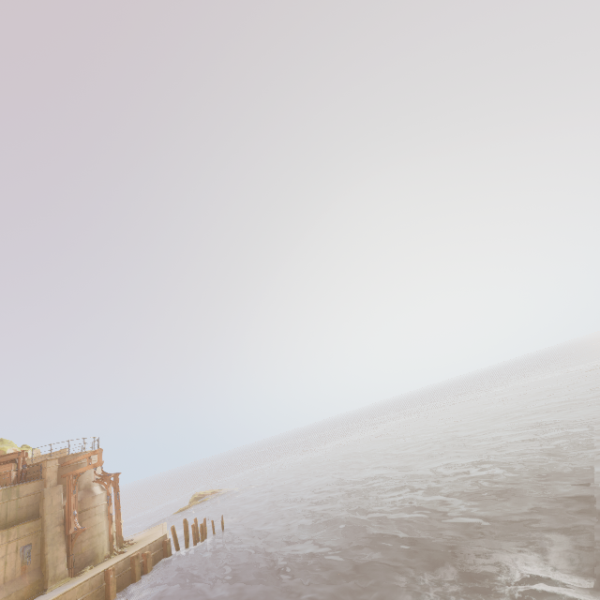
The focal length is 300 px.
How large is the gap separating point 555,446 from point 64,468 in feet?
114

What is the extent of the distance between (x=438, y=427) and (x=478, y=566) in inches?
1657

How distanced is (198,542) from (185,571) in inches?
89.6

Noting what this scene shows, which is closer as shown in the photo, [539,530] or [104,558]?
[539,530]

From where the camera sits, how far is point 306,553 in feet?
56.9

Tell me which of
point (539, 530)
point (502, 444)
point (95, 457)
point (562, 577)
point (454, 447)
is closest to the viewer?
point (562, 577)

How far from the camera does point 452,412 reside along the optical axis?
63.2 metres

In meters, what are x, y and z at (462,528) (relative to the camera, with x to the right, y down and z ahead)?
(7.86, 11.03, 14.49)

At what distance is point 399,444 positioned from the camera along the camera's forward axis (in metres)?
43.8

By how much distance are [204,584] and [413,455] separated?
24.7m

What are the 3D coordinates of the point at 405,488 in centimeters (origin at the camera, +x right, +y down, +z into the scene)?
(813, 1456, 2312)

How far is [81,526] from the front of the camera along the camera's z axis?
19656mm

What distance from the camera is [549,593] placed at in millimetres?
9031

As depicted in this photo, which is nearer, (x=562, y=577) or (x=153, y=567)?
(x=562, y=577)

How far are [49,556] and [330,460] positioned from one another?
39.9 metres

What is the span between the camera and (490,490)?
17.7 meters

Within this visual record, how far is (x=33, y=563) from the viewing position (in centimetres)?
1720

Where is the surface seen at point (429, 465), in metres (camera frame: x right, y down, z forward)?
(11.91, 15.18, 27.52)

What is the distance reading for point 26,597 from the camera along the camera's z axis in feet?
53.0

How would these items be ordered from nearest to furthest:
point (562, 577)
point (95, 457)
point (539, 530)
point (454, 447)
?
point (562, 577) → point (539, 530) → point (95, 457) → point (454, 447)

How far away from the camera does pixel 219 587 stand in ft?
54.4

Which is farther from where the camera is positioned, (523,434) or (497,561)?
(523,434)

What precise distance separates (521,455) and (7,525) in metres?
33.5
